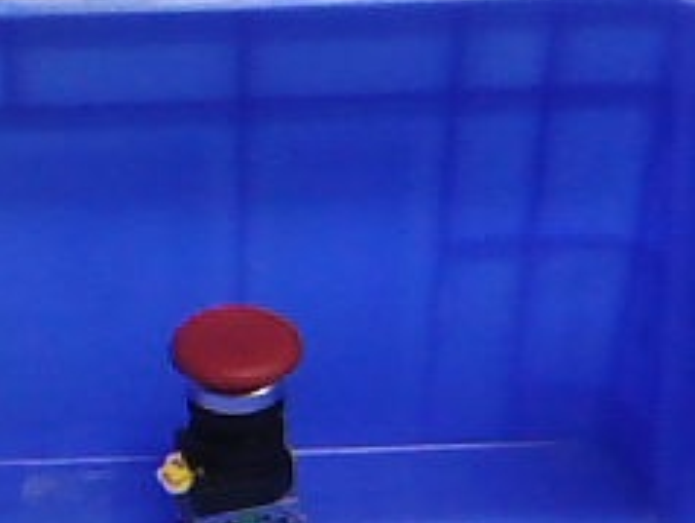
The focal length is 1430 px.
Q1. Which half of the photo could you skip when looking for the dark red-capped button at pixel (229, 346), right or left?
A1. right

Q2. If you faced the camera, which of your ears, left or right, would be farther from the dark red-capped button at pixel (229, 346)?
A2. left

